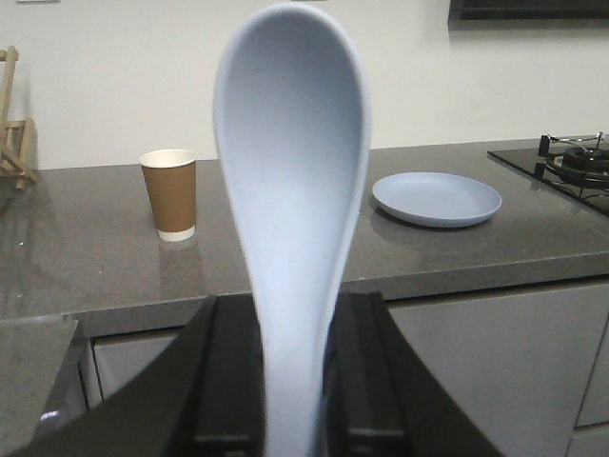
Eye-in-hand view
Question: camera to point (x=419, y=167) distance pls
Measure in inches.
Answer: 42.5 in

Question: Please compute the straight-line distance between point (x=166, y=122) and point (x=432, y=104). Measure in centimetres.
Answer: 65.9 cm

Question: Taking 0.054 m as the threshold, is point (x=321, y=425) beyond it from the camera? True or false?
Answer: True

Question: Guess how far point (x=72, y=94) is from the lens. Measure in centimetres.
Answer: 104.7 cm

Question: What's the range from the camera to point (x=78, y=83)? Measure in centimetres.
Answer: 104.0 cm

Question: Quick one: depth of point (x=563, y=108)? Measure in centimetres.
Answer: 126.4 cm

